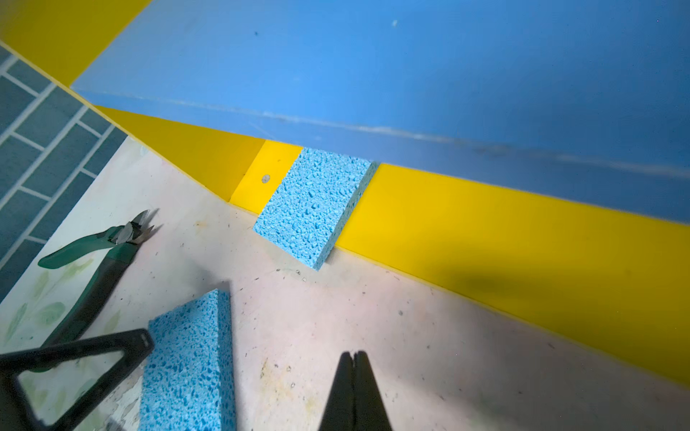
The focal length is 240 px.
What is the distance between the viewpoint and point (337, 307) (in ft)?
0.63

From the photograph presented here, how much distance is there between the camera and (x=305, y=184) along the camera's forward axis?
0.22m

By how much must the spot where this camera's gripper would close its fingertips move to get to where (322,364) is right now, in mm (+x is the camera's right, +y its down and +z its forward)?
(-20, 45, 84)

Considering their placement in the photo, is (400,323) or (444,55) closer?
(444,55)

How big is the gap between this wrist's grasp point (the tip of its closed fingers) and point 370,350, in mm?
86

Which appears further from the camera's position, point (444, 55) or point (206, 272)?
point (206, 272)

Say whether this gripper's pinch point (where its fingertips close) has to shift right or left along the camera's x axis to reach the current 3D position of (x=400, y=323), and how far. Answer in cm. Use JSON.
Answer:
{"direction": "right", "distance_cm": 3.7}

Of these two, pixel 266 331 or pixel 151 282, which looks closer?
pixel 266 331

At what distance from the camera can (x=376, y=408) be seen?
0.07 metres

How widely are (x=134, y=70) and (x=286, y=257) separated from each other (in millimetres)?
152

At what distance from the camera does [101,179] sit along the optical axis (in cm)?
38.8

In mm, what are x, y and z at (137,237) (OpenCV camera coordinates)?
(-251, 14, 286)

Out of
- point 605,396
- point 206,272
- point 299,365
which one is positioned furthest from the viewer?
point 206,272

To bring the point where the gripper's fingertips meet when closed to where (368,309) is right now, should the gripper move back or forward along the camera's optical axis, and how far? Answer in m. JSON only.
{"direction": "forward", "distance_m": 0.089}

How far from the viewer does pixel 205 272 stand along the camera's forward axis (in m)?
0.25

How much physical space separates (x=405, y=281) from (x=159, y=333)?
0.22m

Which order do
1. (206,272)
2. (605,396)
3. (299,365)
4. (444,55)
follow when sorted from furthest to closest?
(206,272) > (299,365) > (605,396) > (444,55)

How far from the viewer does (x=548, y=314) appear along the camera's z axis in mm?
142

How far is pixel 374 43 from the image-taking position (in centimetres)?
7.2

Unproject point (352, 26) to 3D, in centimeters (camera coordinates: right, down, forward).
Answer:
(0.1, -6.1, 7.9)

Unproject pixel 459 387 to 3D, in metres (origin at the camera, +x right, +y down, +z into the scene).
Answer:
(0.067, 0.094, 0.149)

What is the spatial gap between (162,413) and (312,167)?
0.22m

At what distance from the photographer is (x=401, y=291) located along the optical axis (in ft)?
0.59

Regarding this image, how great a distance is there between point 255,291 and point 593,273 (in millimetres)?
244

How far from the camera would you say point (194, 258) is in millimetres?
259

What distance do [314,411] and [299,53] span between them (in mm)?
105

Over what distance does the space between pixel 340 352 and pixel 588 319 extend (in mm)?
152
